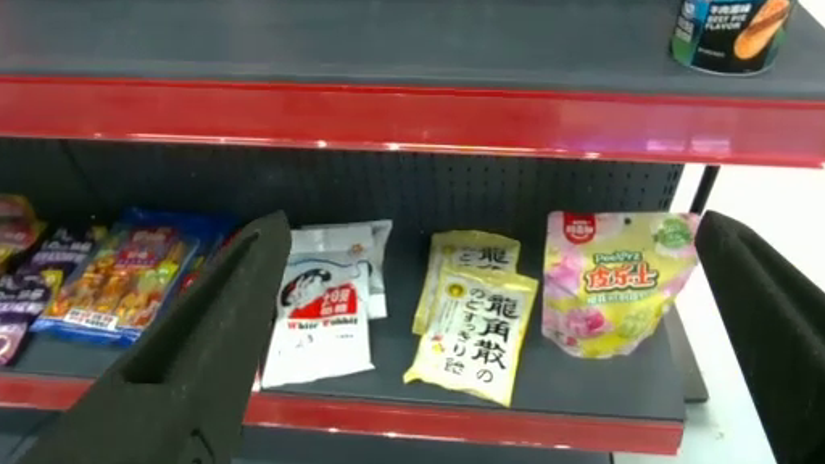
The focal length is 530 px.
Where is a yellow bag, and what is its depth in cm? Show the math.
Pixel: (471, 343)
Endpoints: (433, 321), (522, 342)
Span in the image = sqrt((522 - 433)^2 + (342 - 321)^2) = 91 px
Physical span: about 11.9 cm
Distance = focal length * physical span / span in the image = 530 * 11.9 / 91 = 69.3 cm
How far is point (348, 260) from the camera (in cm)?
74.3
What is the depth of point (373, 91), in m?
0.335
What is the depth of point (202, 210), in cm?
86.3
